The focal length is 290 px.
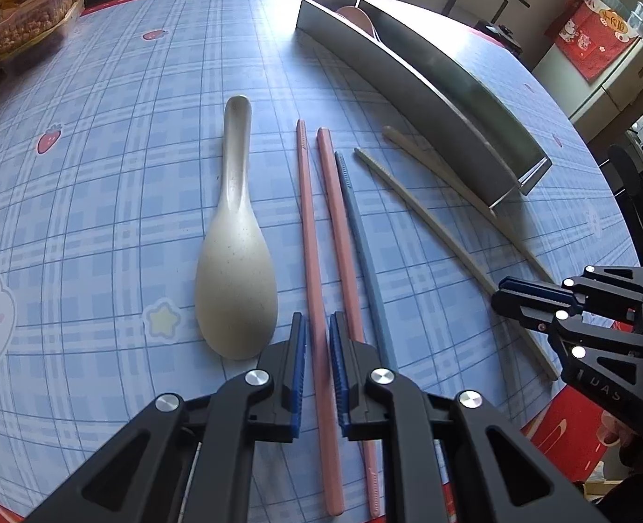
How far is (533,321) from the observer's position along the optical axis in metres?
0.129

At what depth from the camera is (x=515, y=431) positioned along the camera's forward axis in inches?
2.08

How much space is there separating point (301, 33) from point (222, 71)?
115mm

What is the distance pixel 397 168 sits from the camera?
182 mm

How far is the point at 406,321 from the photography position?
0.473 ft

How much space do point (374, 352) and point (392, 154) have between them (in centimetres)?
14.3

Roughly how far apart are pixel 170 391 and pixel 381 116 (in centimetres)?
22.6

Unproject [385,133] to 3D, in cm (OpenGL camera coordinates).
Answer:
(4.7, 9.1, -18.9)

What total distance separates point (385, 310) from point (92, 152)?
0.676 ft

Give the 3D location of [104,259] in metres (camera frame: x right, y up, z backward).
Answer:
(-0.111, 0.000, -0.117)

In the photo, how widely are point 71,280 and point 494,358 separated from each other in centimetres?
24.7

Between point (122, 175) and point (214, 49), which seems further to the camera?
point (214, 49)

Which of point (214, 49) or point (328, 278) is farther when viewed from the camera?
point (214, 49)

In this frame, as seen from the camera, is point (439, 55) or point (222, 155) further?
point (439, 55)

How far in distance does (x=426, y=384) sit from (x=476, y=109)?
24.6 centimetres

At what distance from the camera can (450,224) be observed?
6.93 inches

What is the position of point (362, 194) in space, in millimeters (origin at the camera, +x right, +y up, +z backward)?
(24, 39, -166)

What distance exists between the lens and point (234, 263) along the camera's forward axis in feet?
0.381

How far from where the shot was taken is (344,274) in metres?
0.144

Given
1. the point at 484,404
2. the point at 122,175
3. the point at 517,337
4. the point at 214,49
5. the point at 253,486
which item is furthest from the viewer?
the point at 214,49

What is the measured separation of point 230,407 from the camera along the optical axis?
0.217ft

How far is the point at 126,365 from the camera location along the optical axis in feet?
0.340

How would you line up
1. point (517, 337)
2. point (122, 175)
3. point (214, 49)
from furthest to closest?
point (214, 49) → point (517, 337) → point (122, 175)
